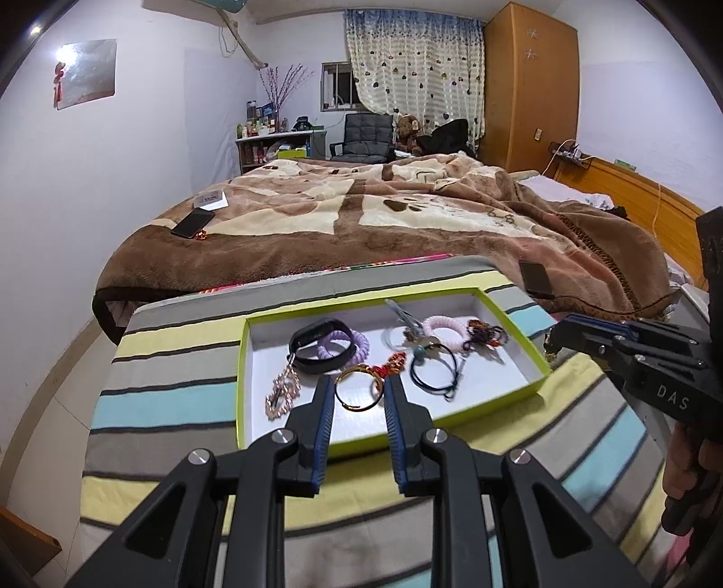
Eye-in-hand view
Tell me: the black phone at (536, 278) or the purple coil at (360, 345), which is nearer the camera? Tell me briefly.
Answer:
The purple coil is closest.
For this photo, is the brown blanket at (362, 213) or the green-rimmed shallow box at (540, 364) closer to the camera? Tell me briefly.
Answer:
The green-rimmed shallow box is in front.
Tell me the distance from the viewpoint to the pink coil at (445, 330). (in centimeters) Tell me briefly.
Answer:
It's 30.6 cm away.
